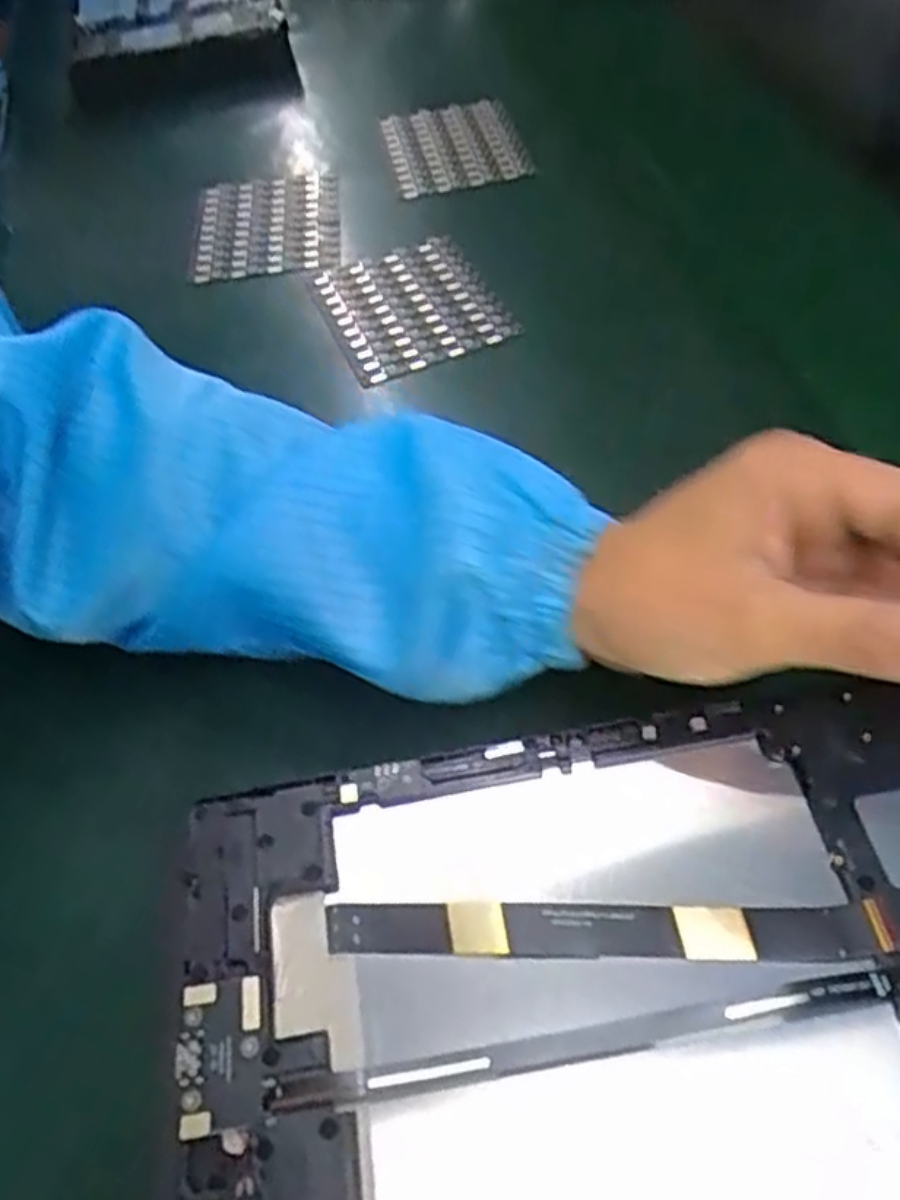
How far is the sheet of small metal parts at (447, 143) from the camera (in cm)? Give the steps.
Endpoints: (389, 160), (519, 135)
True size ≈ 8.5 cm
Size in pixels = sqrt((519 - 389)^2 + (160 - 135)^2) = 132 px
Focal length ≈ 930 px
Distance = focal length * true size / size in pixels = 930 * 8.5 / 132 = 59.9 cm
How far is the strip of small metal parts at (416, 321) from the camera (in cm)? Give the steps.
Endpoints: (333, 334), (485, 282)
True size ≈ 8.4 cm
Size in pixels = sqrt((485 - 333)^2 + (334 - 282)^2) = 161 px
Distance = focal length * true size / size in pixels = 930 * 8.4 / 161 = 48.5 cm
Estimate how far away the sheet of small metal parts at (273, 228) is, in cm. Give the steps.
Endpoints: (193, 236), (340, 218)
True size ≈ 8.6 cm
Size in pixels = sqrt((340 - 193)^2 + (236 - 218)^2) = 148 px
Distance = focal length * true size / size in pixels = 930 * 8.6 / 148 = 54.0 cm
